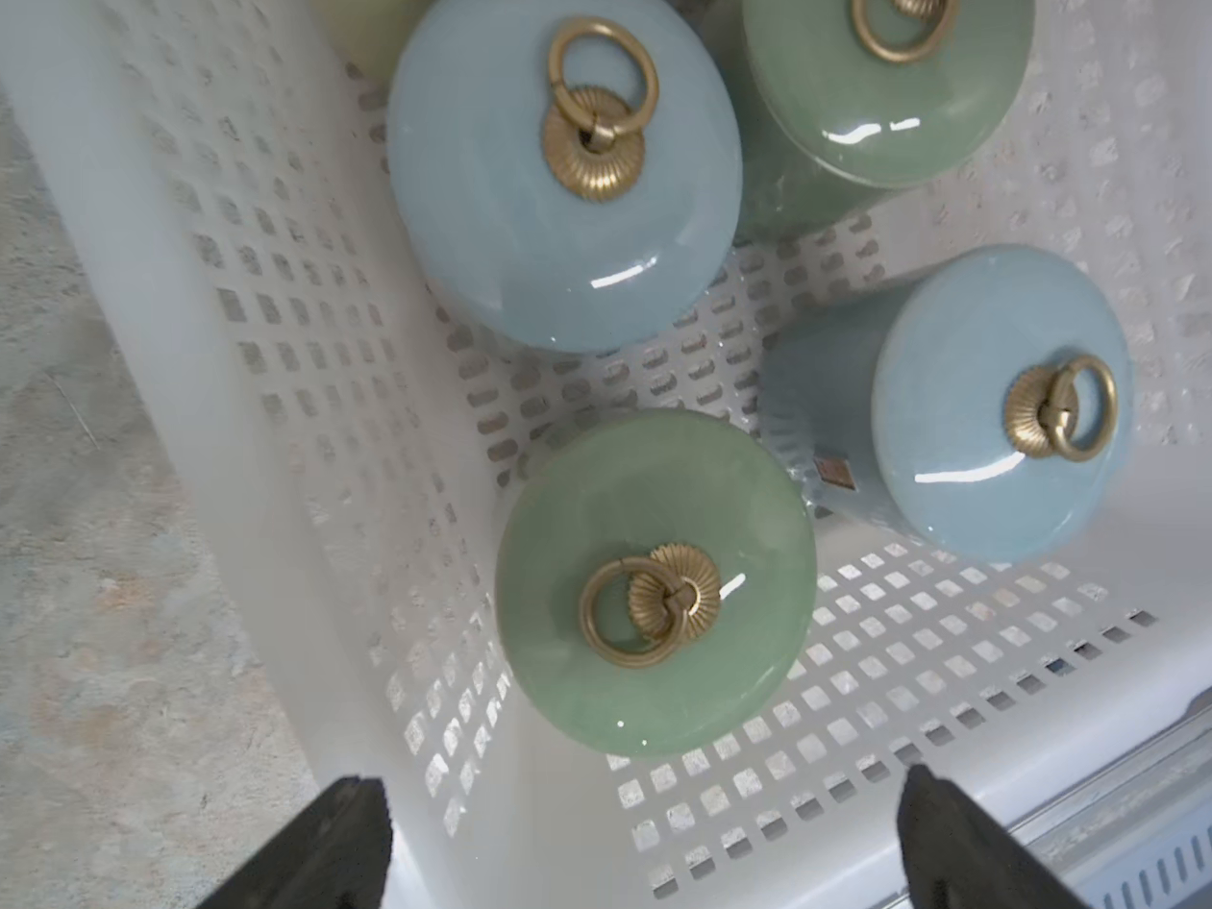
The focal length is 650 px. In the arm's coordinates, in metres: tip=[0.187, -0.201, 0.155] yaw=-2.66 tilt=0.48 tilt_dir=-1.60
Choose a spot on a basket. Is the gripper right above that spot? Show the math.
Basket: at (343, 425)
Where the gripper would land: (598, 659)
Offset right in the picture ≈ -0.056 m
Offset up in the picture ≈ 0.048 m
Picture right, in the arm's axes = (cos(yaw), sin(yaw)) = (cos(-2.66), sin(-2.66)) = (-0.886, -0.463)
Picture up, in the arm's axes = (-sin(yaw), cos(yaw)) = (0.463, -0.886)
Move = offset right * picture right + offset up * picture up = -0.056 * (-0.886, -0.463) + 0.048 * (0.463, -0.886) = (0.072, -0.017) m
New position = tip + move = (0.187, -0.201) + (0.072, -0.017) = (0.259, -0.218) m
Distance to move = sqrt(0.072^2 + (-0.017)^2) = 0.074 m
Lined up (within 0.02 m)? 0.074 >= 0.02, so no
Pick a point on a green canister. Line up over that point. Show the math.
Green canister: at (657, 541)
Where the gripper would land: (598, 659)
Offset right in the picture ≈ 0.014 m
Offset up in the picture ≈ 0.023 m
Picture right, in the arm's axes = (cos(yaw), sin(yaw)) = (cos(-2.66), sin(-2.66)) = (-0.886, -0.463)
Picture up, in the arm's axes = (-sin(yaw), cos(yaw)) = (0.463, -0.886)
Move = offset right * picture right + offset up * picture up = 0.014 * (-0.886, -0.463) + 0.023 * (0.463, -0.886) = (-0.002, -0.027) m
New position = tip + move = (0.187, -0.201) + (-0.002, -0.027) = (0.185, -0.228) m
Distance to move = sqrt((-0.002)^2 + (-0.027)^2) = 0.027 m
Lined up to begin with (within 0.02 m)? 0.027 >= 0.02, so no
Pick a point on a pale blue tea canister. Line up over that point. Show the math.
Pale blue tea canister: at (946, 393)
Where the gripper would land: (598, 659)
Offset right in the picture ≈ 0.093 m
Offset up in the picture ≈ 0.055 m
Picture right, in the arm's axes = (cos(yaw), sin(yaw)) = (cos(-2.66), sin(-2.66)) = (-0.886, -0.463)
Picture up, in the arm's axes = (-sin(yaw), cos(yaw)) = (0.463, -0.886)
Move = offset right * picture right + offset up * picture up = 0.093 * (-0.886, -0.463) + 0.055 * (0.463, -0.886) = (-0.057, -0.092) m
New position = tip + move = (0.187, -0.201) + (-0.057, -0.092) = (0.130, -0.293) m
Distance to move = sqrt((-0.057)^2 + (-0.092)^2) = 0.108 m
Lined up to begin with (within 0.02 m)? 0.108 >= 0.02, so no
